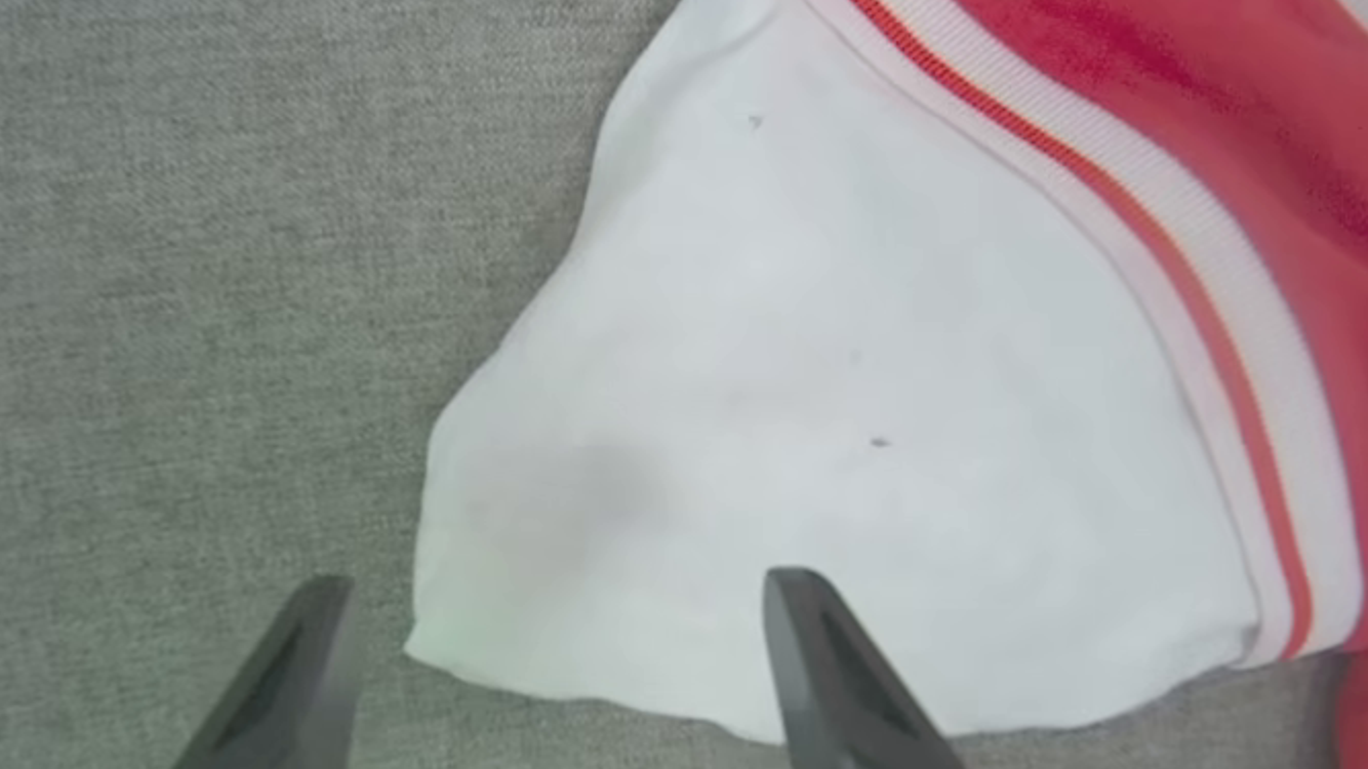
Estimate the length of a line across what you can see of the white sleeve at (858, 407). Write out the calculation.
Physical size: about 11.7 cm
Opposite edges: (570, 251), (1254, 621)
Size in pixels = sqrt((1254 - 570)^2 + (621 - 251)^2) = 778 px
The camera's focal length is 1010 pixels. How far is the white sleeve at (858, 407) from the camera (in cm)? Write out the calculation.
Depth = focal length * physical size / size in pixels = 1010 * 11.7 / 778 = 15.2 cm
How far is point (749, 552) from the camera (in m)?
0.141
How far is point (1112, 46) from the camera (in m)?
0.147
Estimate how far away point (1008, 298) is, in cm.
14.4
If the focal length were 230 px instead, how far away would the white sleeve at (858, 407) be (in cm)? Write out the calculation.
Depth = focal length * physical size / size in pixels = 230 * 11.7 / 778 = 3.5 cm
